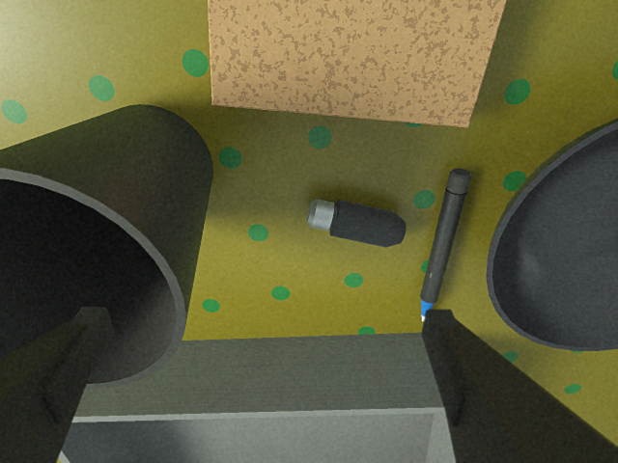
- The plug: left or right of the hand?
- right
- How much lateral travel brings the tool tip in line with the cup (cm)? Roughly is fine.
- left 9 centimetres
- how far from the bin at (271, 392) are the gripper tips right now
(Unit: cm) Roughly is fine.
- 17 centimetres
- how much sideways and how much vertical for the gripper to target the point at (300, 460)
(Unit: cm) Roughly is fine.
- right 0 centimetres and down 30 centimetres
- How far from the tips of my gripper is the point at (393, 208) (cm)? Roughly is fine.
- 15 centimetres
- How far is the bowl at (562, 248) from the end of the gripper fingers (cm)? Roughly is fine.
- 21 centimetres
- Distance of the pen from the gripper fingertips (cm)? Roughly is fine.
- 16 centimetres
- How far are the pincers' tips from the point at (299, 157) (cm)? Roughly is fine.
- 13 centimetres
